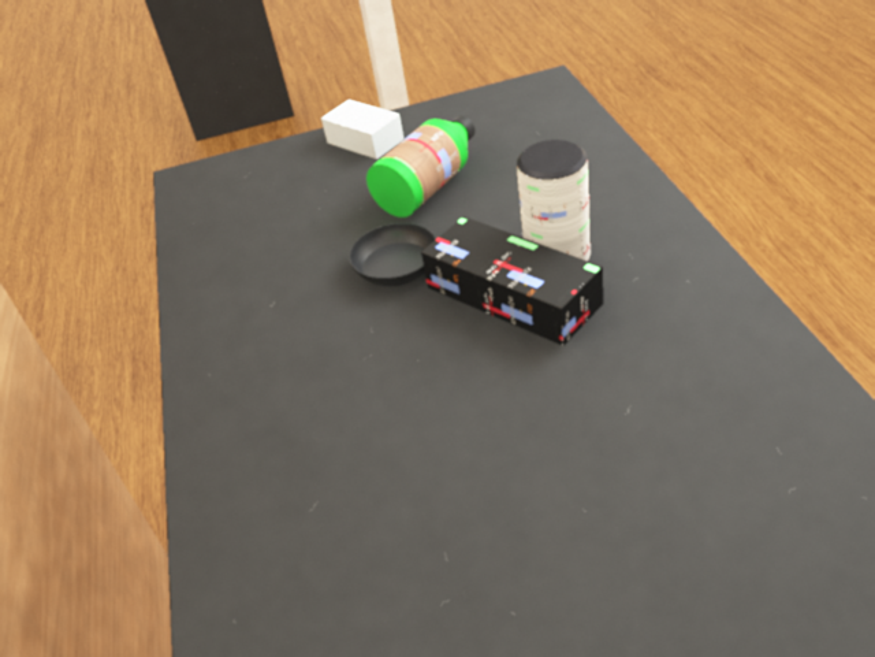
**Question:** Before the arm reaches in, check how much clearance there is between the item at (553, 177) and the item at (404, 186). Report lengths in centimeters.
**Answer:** 13.7

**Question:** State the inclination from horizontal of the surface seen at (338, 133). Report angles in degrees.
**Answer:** 90

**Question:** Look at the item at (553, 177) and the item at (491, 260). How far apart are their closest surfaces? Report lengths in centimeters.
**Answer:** 0.5

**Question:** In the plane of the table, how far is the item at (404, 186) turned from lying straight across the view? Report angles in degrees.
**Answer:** 55

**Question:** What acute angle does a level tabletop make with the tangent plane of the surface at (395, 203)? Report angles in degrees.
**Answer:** 90

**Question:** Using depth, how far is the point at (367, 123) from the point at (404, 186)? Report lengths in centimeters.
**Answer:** 17.6

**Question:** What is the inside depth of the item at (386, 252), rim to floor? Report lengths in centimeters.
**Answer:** 1.9

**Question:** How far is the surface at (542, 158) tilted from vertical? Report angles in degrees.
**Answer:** 90

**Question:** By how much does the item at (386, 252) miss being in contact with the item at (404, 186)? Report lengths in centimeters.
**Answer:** 3.1

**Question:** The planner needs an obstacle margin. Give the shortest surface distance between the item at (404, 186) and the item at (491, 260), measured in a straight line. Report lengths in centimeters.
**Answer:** 8.4

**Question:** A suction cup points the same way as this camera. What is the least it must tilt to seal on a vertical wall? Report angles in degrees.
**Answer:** 42

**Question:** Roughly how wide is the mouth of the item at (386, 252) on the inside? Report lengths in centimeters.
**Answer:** 9.2

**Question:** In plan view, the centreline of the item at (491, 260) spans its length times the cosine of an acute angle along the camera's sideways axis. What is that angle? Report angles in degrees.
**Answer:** 40

